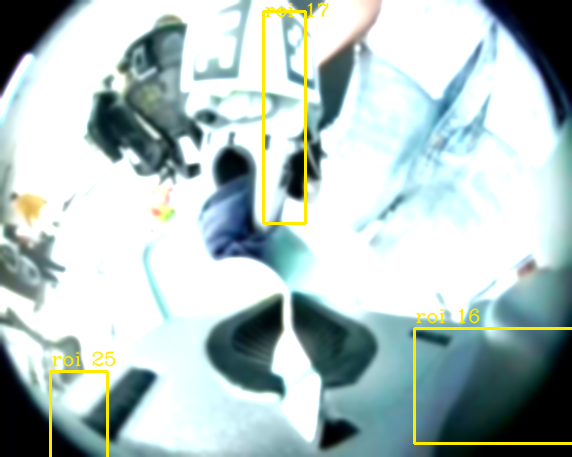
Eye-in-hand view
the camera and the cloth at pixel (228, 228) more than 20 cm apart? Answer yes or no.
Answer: No
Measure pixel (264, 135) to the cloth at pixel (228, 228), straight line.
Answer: 8.0 cm
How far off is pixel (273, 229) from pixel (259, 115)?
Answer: 10.6 cm
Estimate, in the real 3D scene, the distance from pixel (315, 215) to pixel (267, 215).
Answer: 13.7 cm
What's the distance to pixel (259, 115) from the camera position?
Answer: 7.7 cm
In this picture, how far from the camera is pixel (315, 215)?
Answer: 23.5 cm
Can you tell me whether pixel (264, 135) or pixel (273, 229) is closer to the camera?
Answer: Pixel (264, 135)
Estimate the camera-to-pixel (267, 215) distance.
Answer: 11.8 cm
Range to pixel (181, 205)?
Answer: 51.0 cm
